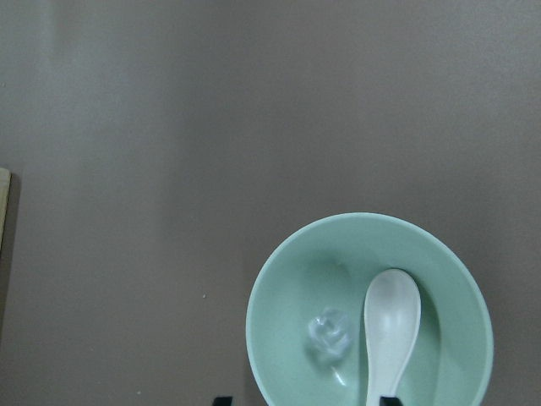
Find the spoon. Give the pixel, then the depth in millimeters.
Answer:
[390, 326], 249 millimeters

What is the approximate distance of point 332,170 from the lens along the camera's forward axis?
0.979ft

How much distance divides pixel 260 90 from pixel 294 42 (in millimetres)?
50

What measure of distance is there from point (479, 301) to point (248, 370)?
0.168m

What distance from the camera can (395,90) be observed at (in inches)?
11.64

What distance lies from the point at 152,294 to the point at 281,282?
0.428 feet

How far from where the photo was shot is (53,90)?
0.406 meters

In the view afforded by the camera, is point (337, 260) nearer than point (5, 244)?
Yes

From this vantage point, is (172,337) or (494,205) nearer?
(494,205)

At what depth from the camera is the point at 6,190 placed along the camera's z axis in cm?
39.4

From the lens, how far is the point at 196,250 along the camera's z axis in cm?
32.0

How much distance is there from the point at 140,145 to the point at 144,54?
94 millimetres

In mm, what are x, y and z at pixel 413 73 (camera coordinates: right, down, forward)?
(107, -97, 294)

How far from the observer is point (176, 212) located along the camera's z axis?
332mm

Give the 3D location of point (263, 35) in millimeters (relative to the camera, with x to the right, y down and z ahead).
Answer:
(-7, -145, 341)

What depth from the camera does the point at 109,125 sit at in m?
0.373

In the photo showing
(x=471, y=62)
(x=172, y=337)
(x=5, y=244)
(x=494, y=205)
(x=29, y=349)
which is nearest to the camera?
(x=494, y=205)

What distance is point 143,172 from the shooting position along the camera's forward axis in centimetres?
35.0
